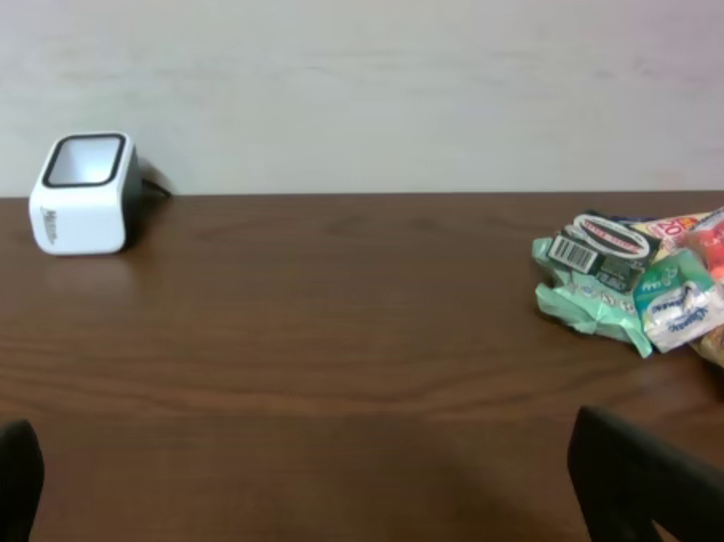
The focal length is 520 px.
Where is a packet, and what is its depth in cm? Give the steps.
Position in the image: (592, 307)
Endpoints: (570, 327), (602, 283)
Size in pixels = √((602 − 570)² + (327 − 283)²) = 54 px
Real size ≈ 4.1 cm
Depth = focal length × real size ÷ size in pixels = 520 × 4.1 ÷ 54 = 39.5 cm
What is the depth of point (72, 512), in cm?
27.2
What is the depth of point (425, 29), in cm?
52.6
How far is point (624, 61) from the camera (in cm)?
54.1
